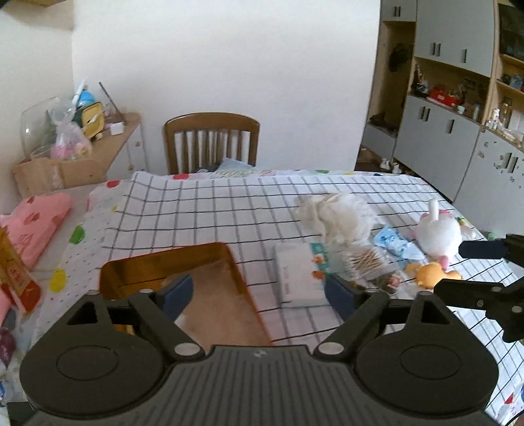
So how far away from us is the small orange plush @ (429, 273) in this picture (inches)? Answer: 13.3 in.
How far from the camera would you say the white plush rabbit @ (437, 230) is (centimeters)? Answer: 37.8 cm.
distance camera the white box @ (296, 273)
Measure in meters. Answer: 0.344 m.
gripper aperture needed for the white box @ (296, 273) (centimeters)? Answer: 6.9 cm.
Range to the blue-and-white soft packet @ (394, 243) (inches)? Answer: 16.6 in.
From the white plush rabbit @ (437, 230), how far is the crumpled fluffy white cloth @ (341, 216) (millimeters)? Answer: 200 mm.
